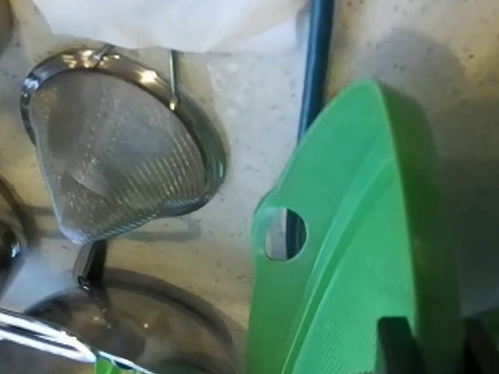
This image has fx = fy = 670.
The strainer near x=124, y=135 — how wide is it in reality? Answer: 7.4 cm
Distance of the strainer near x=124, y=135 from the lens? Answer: 28.6 cm
